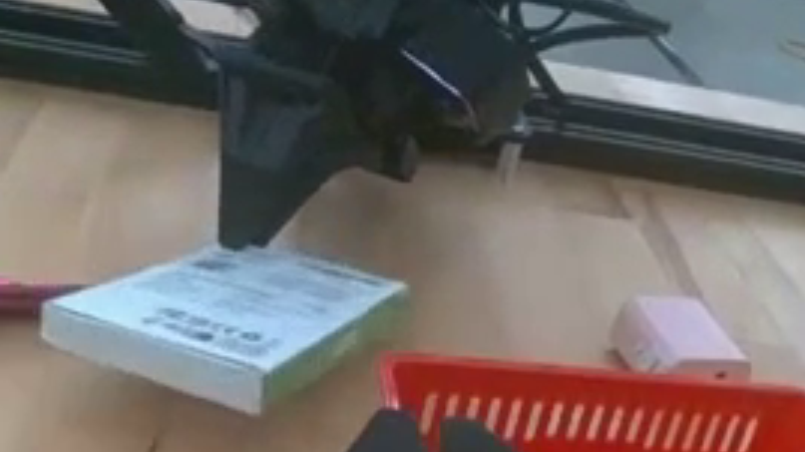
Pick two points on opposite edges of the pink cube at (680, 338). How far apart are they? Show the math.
Actual size ≈ 4.8 cm
Edge pixels: (614, 338), (731, 338)
Size in the image = 731 - 614 = 117 px
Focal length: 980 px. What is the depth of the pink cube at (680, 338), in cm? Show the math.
Distance = focal length * actual size / size in the image = 980 * 4.8 / 117 = 40.2 cm
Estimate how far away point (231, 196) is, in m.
0.397
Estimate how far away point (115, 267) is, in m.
0.410
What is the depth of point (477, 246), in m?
0.490
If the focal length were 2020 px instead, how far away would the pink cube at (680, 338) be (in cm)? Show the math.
Distance = focal length * actual size / size in the image = 2020 * 4.8 / 117 = 82.9 cm
